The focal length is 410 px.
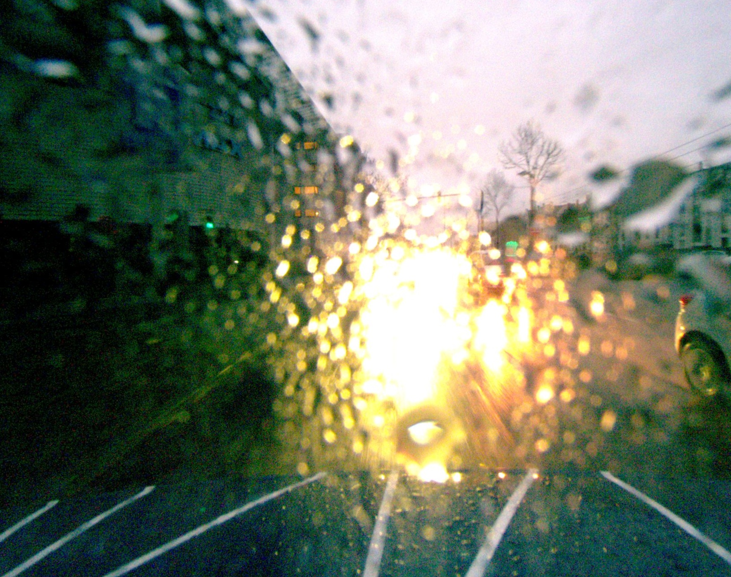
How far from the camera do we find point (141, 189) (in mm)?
28665

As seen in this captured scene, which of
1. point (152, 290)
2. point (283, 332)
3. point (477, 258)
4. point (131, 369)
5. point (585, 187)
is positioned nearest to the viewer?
point (131, 369)

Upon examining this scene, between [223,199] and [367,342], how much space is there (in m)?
28.8

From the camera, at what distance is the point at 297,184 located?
52855 millimetres

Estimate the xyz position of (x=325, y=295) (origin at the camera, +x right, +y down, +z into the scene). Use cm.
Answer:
(-162, 26, 1725)

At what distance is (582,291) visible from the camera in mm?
14807

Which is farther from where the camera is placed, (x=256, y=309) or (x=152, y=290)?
(x=152, y=290)

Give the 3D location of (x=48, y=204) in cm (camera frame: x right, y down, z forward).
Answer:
(-1926, -520, 2638)

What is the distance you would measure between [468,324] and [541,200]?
1709cm

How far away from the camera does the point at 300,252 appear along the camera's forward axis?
53535 mm

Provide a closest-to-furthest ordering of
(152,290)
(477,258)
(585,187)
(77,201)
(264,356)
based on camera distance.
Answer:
1. (264,356)
2. (477,258)
3. (152,290)
4. (585,187)
5. (77,201)

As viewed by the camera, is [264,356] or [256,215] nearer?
[264,356]

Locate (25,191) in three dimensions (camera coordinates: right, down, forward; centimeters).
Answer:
(-2033, -590, 2599)

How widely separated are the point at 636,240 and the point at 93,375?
85298 mm

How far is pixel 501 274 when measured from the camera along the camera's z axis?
1519 centimetres

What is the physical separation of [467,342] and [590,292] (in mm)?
9109

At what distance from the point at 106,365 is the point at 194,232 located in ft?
94.4

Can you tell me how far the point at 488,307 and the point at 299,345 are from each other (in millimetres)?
9394

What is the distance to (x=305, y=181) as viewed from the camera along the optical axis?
173ft

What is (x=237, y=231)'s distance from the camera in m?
37.7

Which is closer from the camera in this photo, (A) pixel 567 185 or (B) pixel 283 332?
(B) pixel 283 332

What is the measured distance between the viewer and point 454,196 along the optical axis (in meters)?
29.4

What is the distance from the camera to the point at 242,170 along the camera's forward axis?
117 feet
